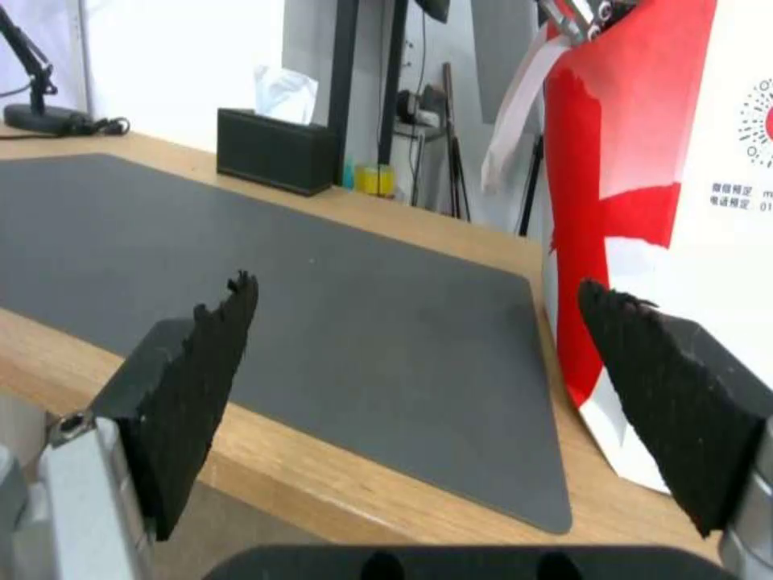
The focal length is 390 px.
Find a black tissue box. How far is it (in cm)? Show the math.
Location: (270, 151)
Edge pixels: (217, 140), (334, 165)
Span in pixels = sqrt((334 - 217)^2 + (165 - 140)^2) = 120 px
Actual span ≈ 23.7 cm
Distance = focal length * actual span / span in pixels = 390 * 23.7 / 120 = 77.0 cm
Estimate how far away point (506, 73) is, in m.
1.752
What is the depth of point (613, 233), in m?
0.267
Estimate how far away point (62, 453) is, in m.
0.065
